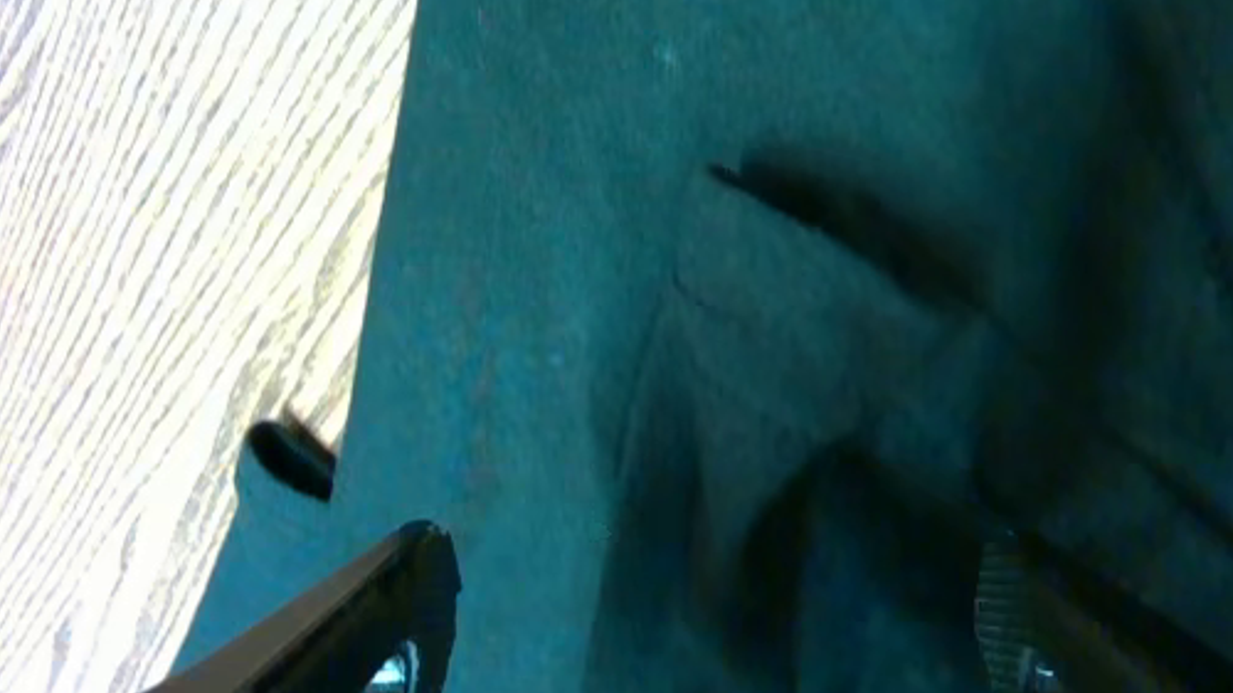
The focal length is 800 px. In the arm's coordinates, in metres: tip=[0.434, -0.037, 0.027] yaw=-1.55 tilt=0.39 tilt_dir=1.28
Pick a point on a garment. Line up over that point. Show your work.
Garment: at (911, 178)
Going straight down, the gripper lands at: (786, 450)
Error right in the picture ≈ 0.015 m
Error up in the picture ≈ 0.042 m
Picture right, in the arm's axes = (cos(yaw), sin(yaw)) = (cos(-1.55), sin(-1.55)) = (0.021, -1.000)
Picture up, in the arm's axes = (-sin(yaw), cos(yaw)) = (1.000, 0.021)
Move = error right · picture right + error up · picture up = 0.015 · (0.021, -1.000) + 0.042 · (1.000, 0.021) = (0.042, -0.014) m
New position = tip + move = (0.434, -0.037) + (0.042, -0.014) = (0.476, -0.051) m
Length of the move = √(0.042² + (-0.014)²) = 0.044 m
Lined up already (within 0.02 m)? 0.044 ≥ 0.02, so no
